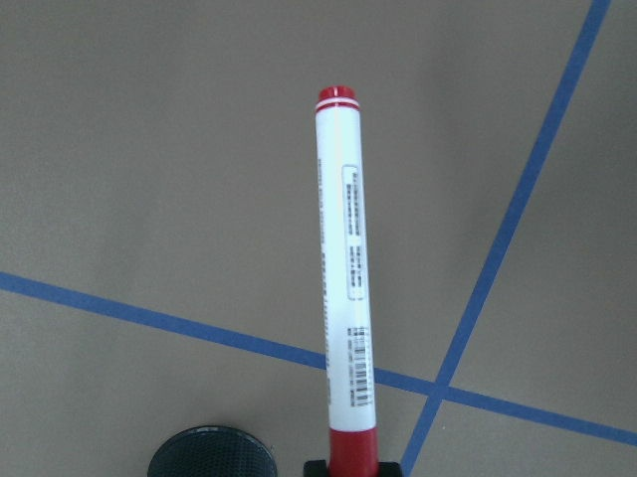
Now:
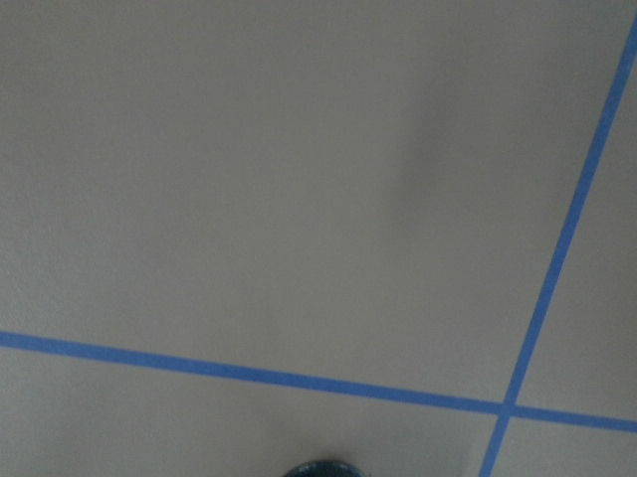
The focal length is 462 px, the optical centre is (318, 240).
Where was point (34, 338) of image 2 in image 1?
out of view
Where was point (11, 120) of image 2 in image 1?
out of view
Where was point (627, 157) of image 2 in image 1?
[627, 41]
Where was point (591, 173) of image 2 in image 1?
[579, 56]
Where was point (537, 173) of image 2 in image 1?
[511, 47]
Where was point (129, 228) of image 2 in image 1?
out of view
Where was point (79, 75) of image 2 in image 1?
out of view
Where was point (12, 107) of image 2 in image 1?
out of view
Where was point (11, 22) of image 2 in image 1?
out of view
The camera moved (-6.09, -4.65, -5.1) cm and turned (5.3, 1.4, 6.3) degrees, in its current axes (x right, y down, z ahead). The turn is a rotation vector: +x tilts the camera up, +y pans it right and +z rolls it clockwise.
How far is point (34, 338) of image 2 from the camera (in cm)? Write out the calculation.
Match in image 1: out of view, so can't triangulate
Estimated depth ≈ 29.8 cm
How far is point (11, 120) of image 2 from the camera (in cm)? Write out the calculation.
Match in image 1: out of view, so can't triangulate
Estimated depth ≈ 27.1 cm
